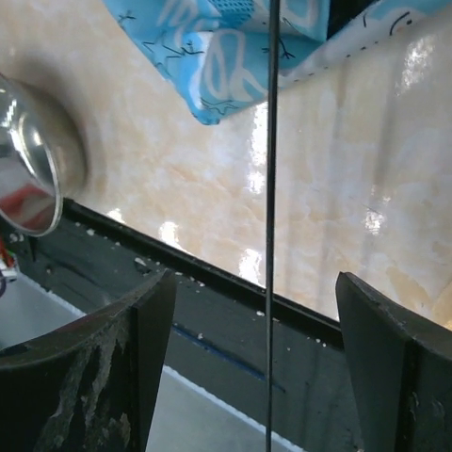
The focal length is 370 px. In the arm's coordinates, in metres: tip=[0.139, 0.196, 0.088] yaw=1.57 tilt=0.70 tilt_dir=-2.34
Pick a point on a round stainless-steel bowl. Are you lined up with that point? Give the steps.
Round stainless-steel bowl: at (24, 150)
Going straight down, the gripper lands at: (330, 217)
Error right in the picture ≈ -0.300 m
Error up in the picture ≈ 0.008 m
Picture right, in the arm's axes = (cos(yaw), sin(yaw)) = (cos(1.57), sin(1.57)) = (0.001, 1.000)
Picture up, in the arm's axes = (-sin(yaw), cos(yaw)) = (-1.000, 0.001)
Move = error right * picture right + error up * picture up = -0.300 * (0.001, 1.000) + 0.008 * (-1.000, 0.001) = (-0.008, -0.300) m
Target = tip + move = (0.139, 0.196) + (-0.008, -0.300) = (0.131, -0.104) m
Distance to move = sqrt((-0.008)^2 + (-0.300)^2) = 0.300 m
Lined up (within 0.02 m)? 0.300 >= 0.02, so no
